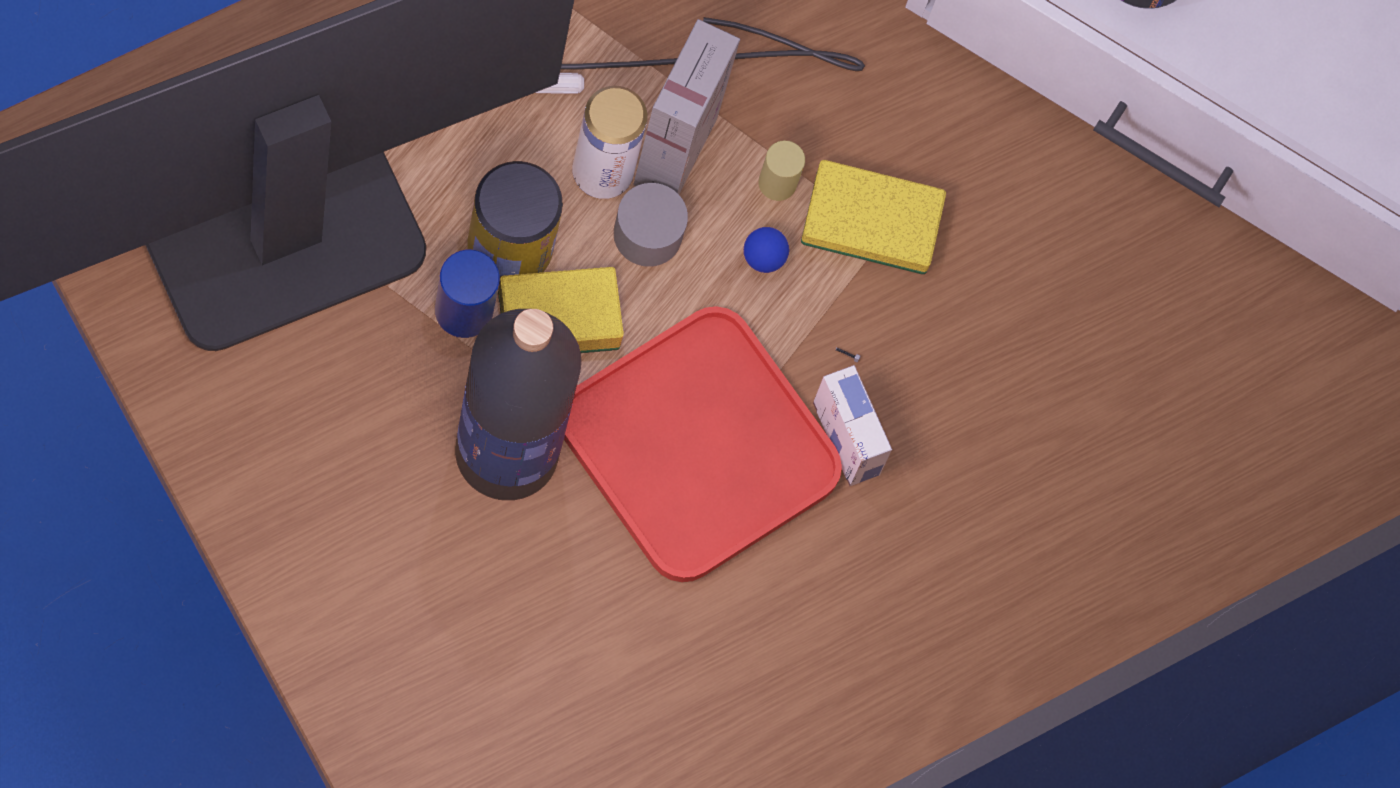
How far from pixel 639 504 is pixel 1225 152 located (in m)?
0.583

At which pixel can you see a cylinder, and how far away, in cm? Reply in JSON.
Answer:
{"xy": [650, 224], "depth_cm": 386.6}

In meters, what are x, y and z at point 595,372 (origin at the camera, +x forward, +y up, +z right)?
(3.865, 0.018, -0.089)

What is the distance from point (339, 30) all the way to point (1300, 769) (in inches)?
56.49

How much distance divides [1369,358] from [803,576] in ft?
1.776

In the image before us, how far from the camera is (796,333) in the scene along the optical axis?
389.6cm

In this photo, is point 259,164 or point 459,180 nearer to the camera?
point 259,164

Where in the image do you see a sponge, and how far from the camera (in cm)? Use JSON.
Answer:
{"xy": [873, 217], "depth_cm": 391.1}

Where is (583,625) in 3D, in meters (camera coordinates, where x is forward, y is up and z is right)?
(3.793, -0.193, -0.097)

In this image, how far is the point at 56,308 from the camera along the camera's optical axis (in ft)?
14.674

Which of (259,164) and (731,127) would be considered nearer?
(259,164)

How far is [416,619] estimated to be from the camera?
12.400 ft

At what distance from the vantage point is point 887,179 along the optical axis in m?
3.924

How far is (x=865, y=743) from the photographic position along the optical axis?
3786mm

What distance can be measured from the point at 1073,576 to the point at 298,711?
2.184 ft

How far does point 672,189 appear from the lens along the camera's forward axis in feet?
12.726

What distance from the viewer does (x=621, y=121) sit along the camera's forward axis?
3.797 m

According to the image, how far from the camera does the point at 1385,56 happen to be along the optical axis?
12.615 feet

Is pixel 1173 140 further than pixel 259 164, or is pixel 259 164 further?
pixel 1173 140
